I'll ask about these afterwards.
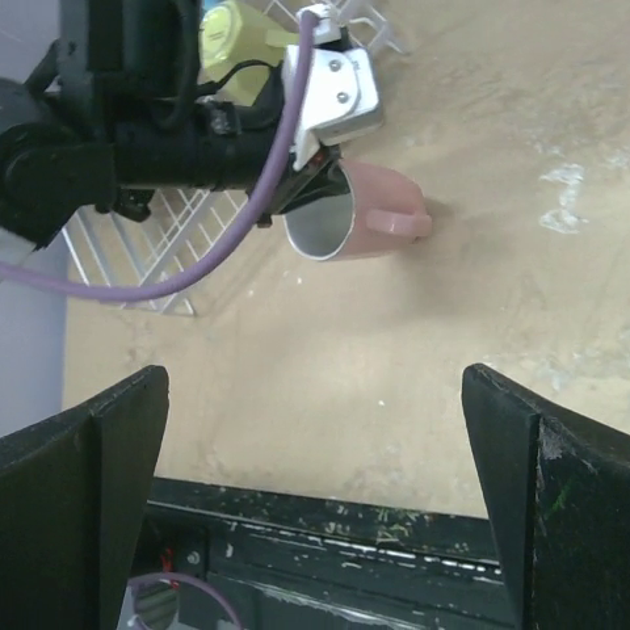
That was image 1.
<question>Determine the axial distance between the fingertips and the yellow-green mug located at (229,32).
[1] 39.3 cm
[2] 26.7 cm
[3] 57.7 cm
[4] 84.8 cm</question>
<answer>1</answer>
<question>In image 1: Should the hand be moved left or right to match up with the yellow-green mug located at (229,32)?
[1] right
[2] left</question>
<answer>2</answer>
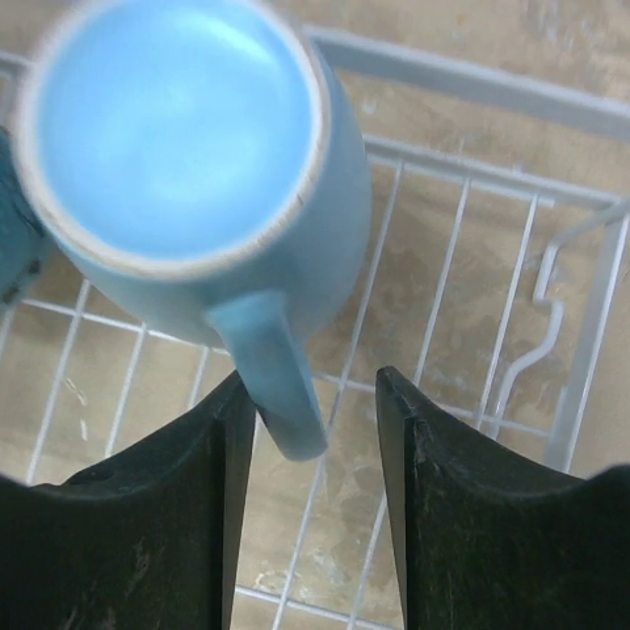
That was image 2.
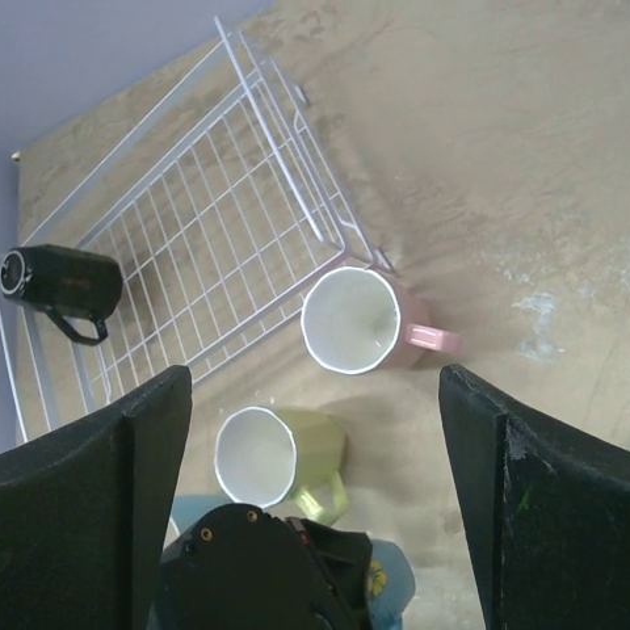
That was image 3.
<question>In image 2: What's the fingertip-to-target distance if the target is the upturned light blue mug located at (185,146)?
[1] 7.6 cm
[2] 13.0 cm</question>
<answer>1</answer>
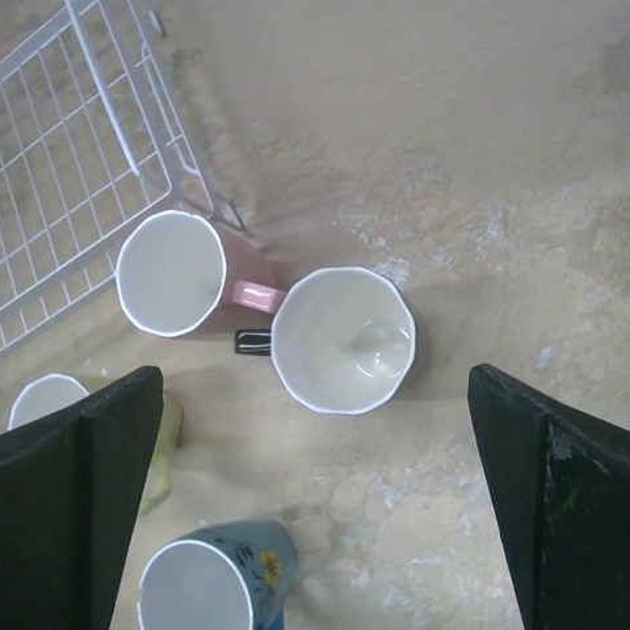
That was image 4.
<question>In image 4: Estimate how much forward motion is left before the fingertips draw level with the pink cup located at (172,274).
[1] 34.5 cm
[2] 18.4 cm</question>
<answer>2</answer>
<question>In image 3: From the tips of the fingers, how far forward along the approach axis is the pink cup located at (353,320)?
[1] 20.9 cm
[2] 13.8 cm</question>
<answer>1</answer>
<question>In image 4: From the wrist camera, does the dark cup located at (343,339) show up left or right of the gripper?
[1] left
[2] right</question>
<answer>2</answer>
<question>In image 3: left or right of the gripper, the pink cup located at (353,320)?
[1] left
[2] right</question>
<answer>2</answer>
